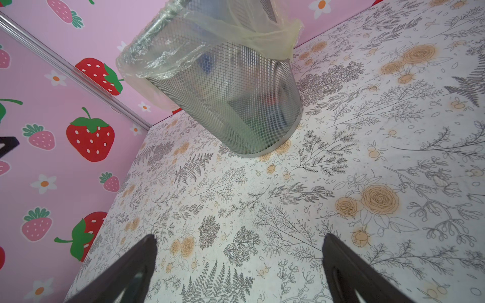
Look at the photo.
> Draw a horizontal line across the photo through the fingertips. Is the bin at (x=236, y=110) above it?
Yes.
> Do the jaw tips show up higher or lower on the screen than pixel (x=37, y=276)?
Higher.
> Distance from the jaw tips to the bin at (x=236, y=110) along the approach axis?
216 millimetres.
